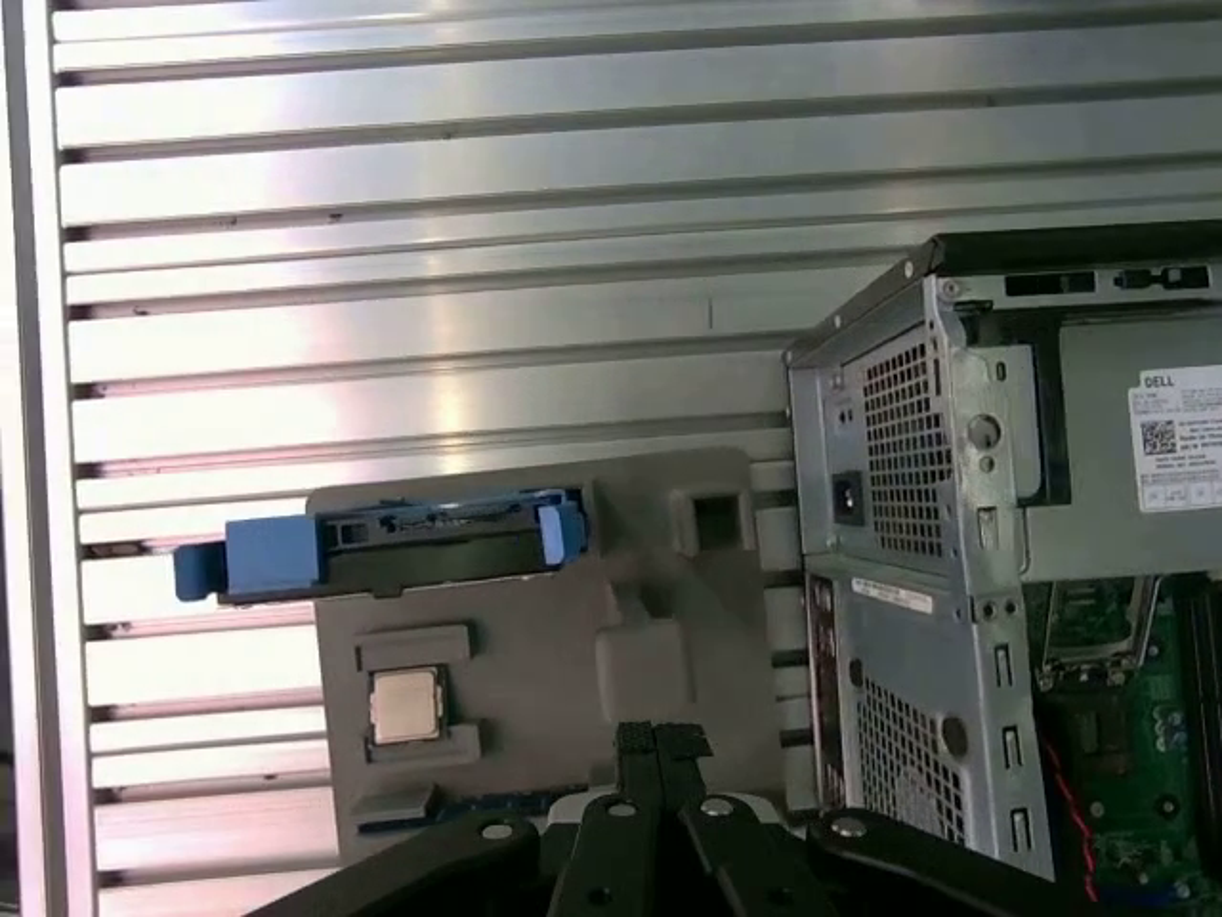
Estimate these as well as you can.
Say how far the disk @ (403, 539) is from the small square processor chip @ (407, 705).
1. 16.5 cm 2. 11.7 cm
1.
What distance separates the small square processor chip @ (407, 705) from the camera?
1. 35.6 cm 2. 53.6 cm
1.
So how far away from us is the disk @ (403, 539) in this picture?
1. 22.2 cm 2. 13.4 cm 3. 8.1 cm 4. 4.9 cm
1.
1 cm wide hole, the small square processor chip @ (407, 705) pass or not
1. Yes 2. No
2.
